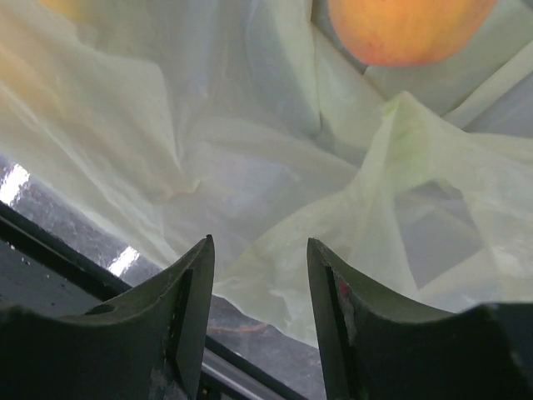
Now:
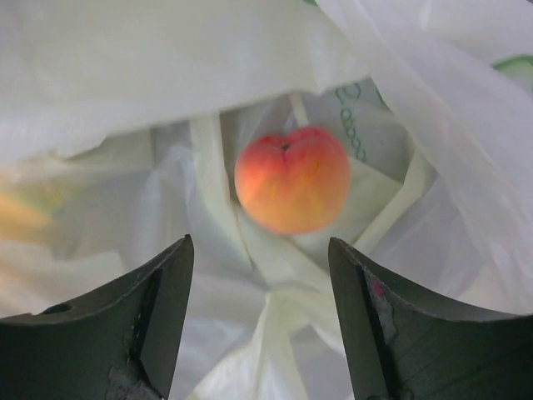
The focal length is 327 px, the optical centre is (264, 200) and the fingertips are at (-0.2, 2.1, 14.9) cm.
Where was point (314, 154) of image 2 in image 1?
out of view
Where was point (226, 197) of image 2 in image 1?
[305, 12]
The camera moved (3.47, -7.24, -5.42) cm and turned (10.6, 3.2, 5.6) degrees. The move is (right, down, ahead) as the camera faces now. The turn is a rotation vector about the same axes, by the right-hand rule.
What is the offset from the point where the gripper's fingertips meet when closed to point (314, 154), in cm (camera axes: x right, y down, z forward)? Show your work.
Match in image 1: out of view, so can't triangulate
Depth by eye ~ 20.0 cm
Right of the camera = (x - centre x) * depth / focal length = (314 - 264) * 20.0 / 327 = 3.1 cm
Down from the camera = (y - centre y) * depth / focal length = (154 - 200) * 20.0 / 327 = -2.8 cm
Offset = (right, down, depth) - fingertips = (3.1, -2.8, 20.0) - (-0.2, 2.1, 14.9) = (3.3, -4.9, 5.1) cm
Between the fingers? no
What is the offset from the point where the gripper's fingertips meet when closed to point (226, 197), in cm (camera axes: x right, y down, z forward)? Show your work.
Match in image 1: (305, 12)
Lens distortion: small
With the camera's turn undone = (305, 12) rotated by (-10.6, -3.2, -5.6) degrees = (270, 84)
Parallax in y = 84 - 197 = -113 px
Pixels from centre = 84 - 200 = -116 px
Depth = (focal length * move down - pixels from centre * move ahead) / parallax = (327 * (-7.24) - (-116) * (-5.42)) / (-113) = (-2367.48 - 628.72) / (-113) = -2996.2 / (-113) = 26.5 cm
Right of the camera = (x - centre x) * depth / focal length = (226 - 264) * 26.5 / 327 = -3.1 cm
Down from the camera = (y - centre y) * depth / focal length = (197 - 200) * 26.5 / 327 = -0.2 cm
Offset = (right, down, depth) - fingertips = (-3.1, -0.2, 26.5) - (-0.2, 2.1, 14.9) = (-2.9, -2.3, 11.6) cm
Between the fingers? no
